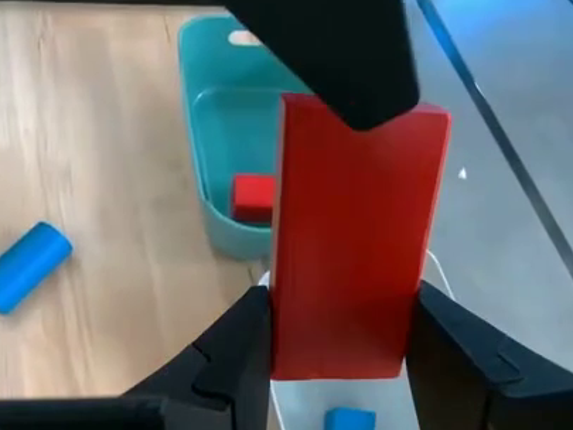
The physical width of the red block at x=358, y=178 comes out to 3.0 centimetres.
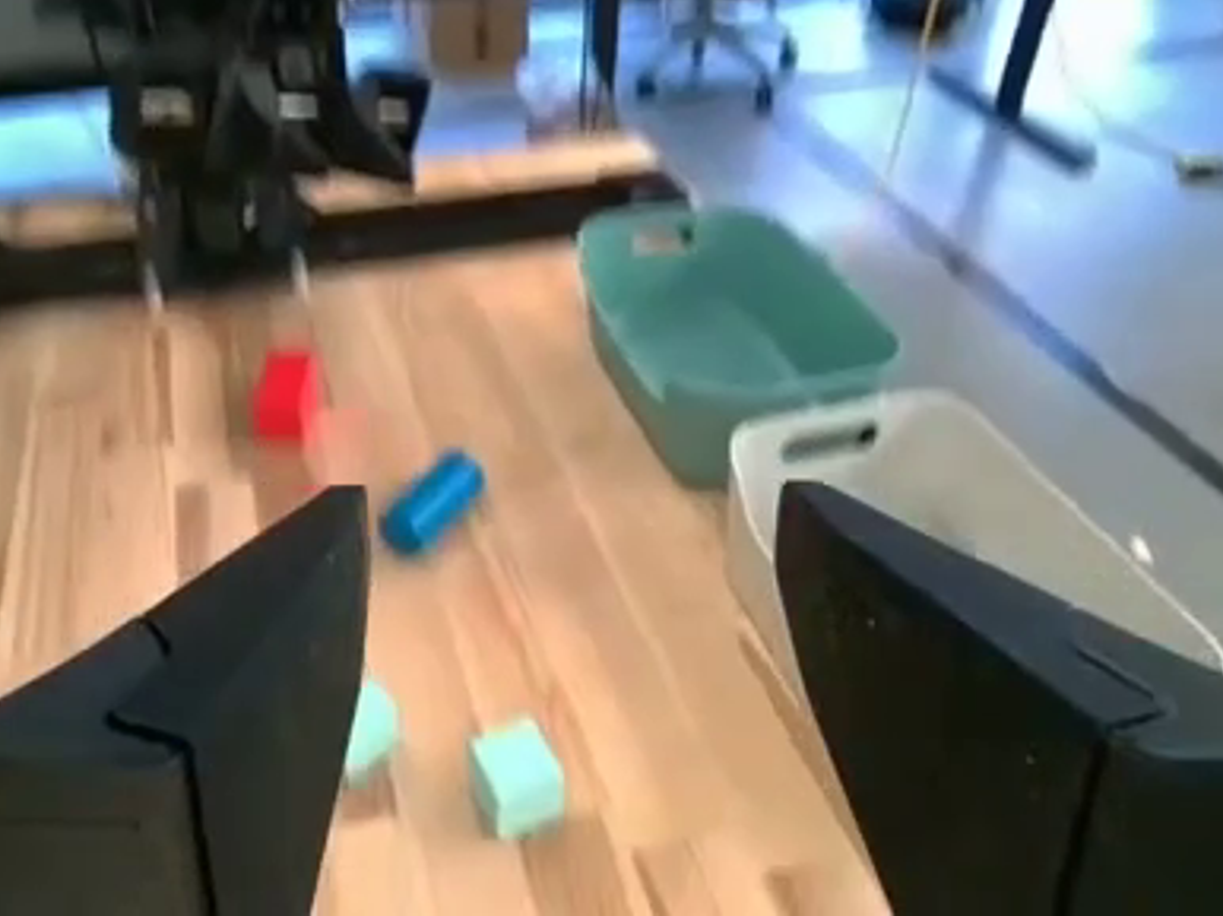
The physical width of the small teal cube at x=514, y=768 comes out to 3.8 centimetres.
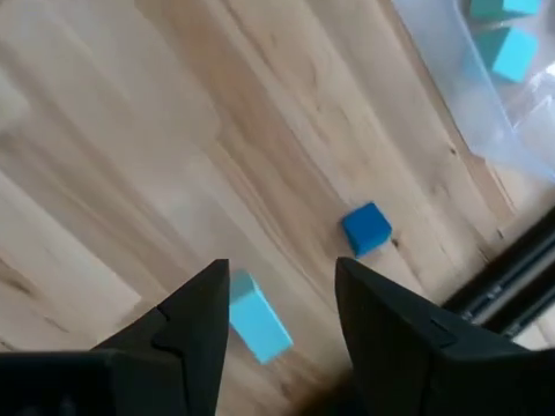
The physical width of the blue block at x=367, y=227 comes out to 3.4 centimetres.
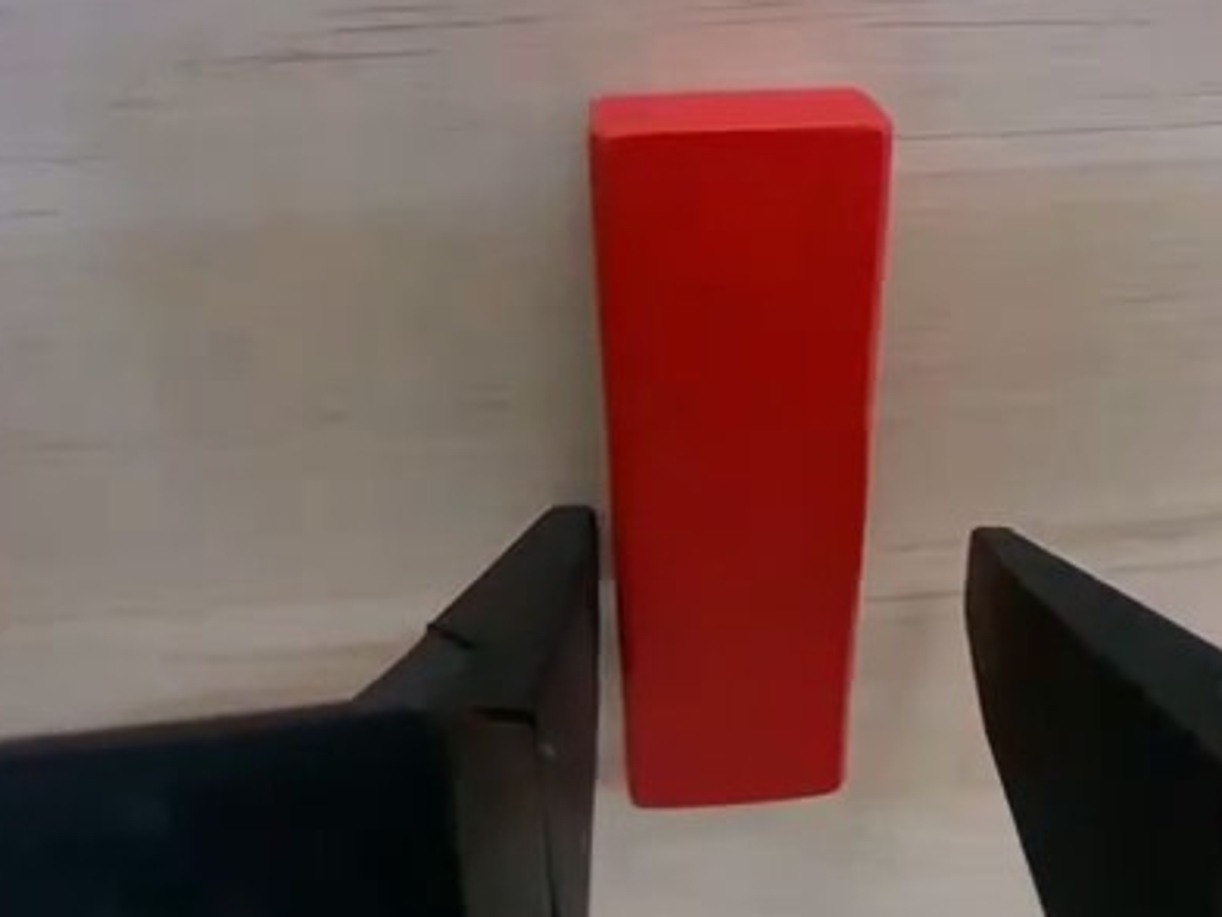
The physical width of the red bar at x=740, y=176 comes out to 2.4 centimetres.
